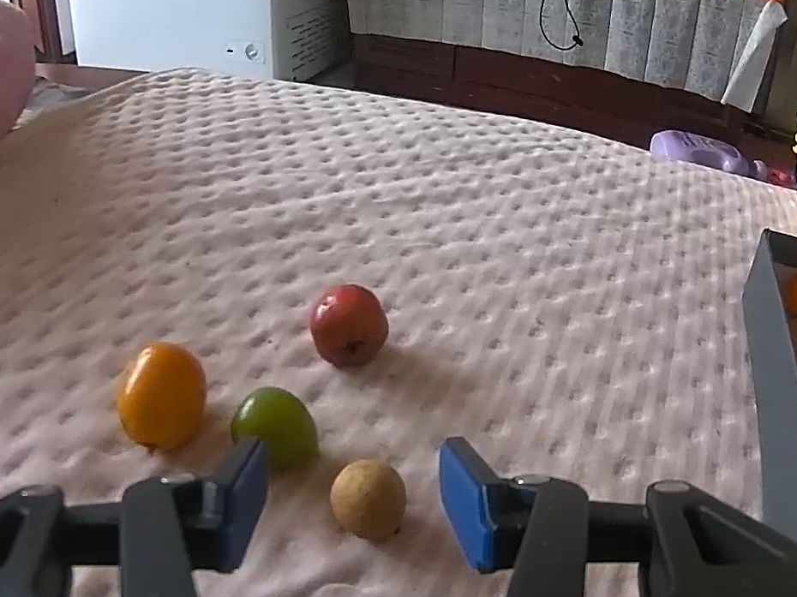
Q1. In standard pixel coordinates, does the small brown fruit at pixel <368, 498> have a smaller x-coordinate than the orange-yellow fruit at pixel <161, 397>?
A1. no

Q2. Splitting the picture with one vertical line so the small brown fruit at pixel <368, 498> and the orange-yellow fruit at pixel <161, 397> land on different sides, which side gets the orange-yellow fruit at pixel <161, 397>: right or left?
A2. left

